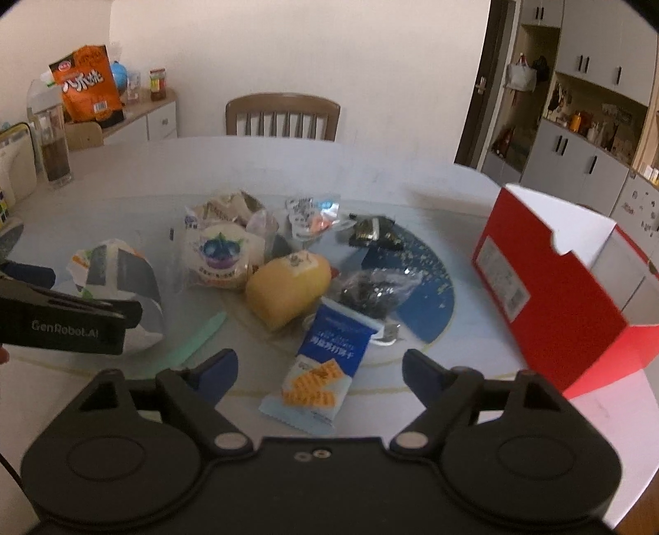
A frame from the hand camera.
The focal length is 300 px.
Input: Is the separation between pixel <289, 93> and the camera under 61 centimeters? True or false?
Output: False
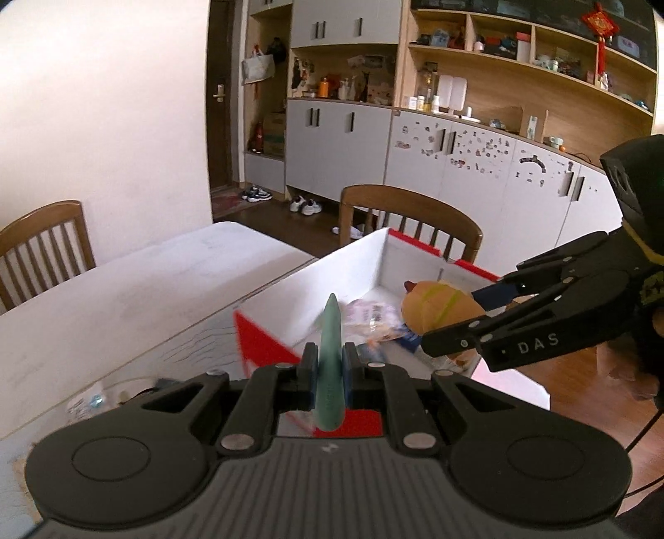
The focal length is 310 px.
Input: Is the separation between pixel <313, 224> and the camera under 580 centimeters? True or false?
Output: True
